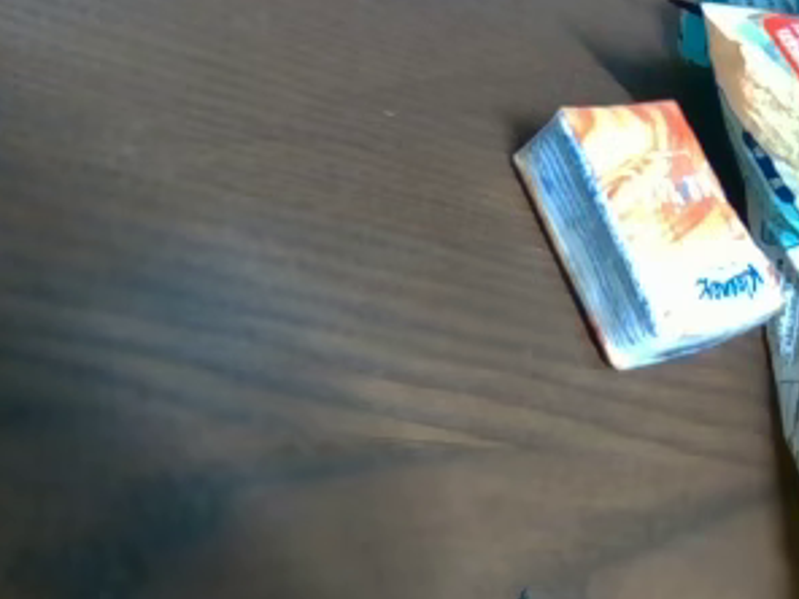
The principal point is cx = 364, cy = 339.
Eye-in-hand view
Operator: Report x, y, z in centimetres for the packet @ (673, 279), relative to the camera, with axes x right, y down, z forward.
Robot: (8.2, -1.6, 23.4)
